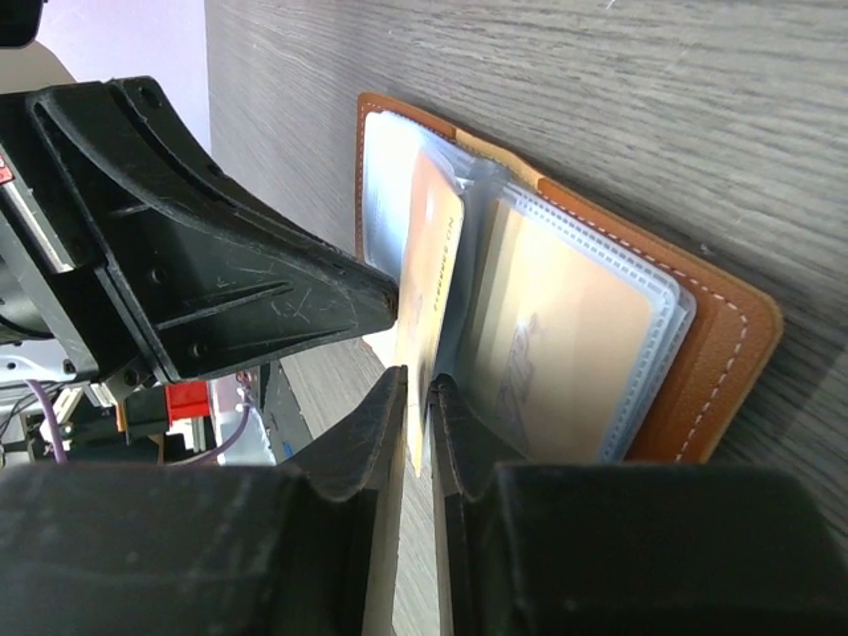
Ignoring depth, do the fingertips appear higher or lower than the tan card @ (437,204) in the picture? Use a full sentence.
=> The fingertips are lower in the picture.
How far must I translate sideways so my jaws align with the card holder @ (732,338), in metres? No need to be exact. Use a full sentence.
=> In the left-right direction, the card holder @ (732,338) is displaced from the claw by 0.05 metres to the right.
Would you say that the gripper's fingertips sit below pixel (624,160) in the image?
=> Yes.
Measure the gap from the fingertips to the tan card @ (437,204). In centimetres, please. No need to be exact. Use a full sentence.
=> Right now, the tan card @ (437,204) is 5 centimetres from the gripper tips.
